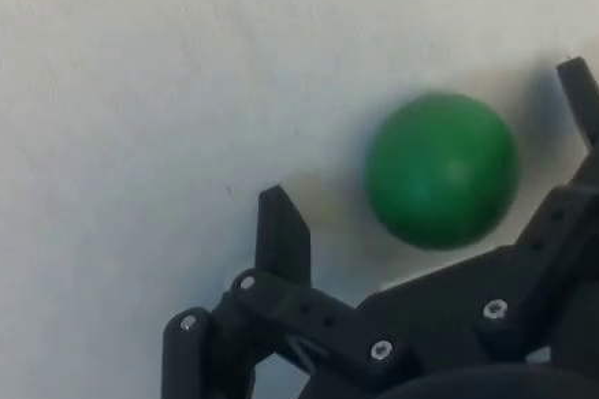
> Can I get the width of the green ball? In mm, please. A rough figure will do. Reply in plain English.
Something like 42 millimetres.
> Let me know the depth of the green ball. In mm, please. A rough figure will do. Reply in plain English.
Looks like 213 millimetres.
